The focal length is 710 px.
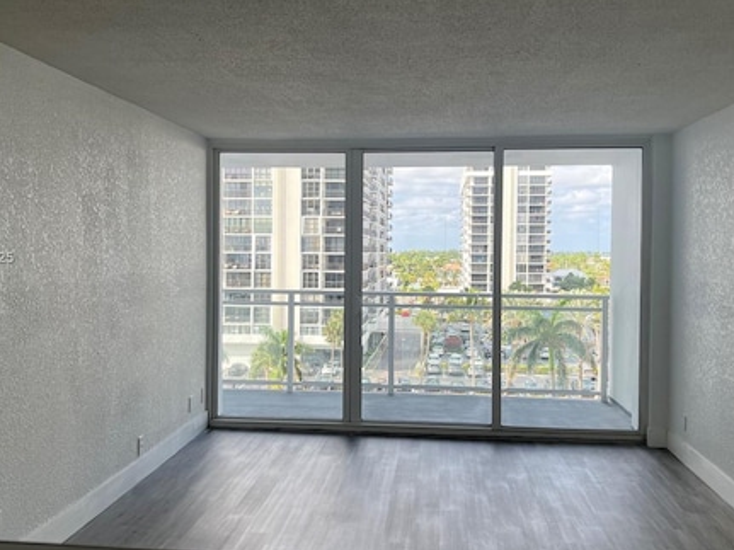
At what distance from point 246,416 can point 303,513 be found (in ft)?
6.73

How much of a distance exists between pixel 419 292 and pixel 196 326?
1.82 metres

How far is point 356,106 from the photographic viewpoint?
4.30m

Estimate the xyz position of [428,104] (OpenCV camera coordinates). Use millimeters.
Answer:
(365, -1021, 4229)

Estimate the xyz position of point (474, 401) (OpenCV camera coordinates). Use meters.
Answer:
(0.88, 1.03, 5.86)

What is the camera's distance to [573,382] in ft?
19.5

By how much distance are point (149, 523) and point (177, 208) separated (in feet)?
7.38

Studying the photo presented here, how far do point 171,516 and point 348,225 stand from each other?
278 cm

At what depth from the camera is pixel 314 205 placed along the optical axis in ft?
19.2

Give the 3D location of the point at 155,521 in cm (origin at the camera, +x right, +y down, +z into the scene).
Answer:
(-111, 129, 369)

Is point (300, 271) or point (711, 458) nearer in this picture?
point (711, 458)

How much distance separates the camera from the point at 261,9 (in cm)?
248

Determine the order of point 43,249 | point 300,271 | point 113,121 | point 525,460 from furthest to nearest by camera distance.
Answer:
point 300,271
point 525,460
point 113,121
point 43,249

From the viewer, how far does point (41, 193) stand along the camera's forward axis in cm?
320

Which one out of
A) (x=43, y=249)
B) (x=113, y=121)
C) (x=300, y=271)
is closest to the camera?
(x=43, y=249)

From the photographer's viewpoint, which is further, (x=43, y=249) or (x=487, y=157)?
(x=487, y=157)

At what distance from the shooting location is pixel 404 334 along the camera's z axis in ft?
19.4

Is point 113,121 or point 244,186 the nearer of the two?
point 113,121

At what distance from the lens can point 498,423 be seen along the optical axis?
5650mm

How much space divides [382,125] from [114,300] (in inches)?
86.0

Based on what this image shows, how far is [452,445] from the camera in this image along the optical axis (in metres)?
5.38

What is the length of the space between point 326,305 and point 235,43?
3.26 metres

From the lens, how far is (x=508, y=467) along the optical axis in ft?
15.8
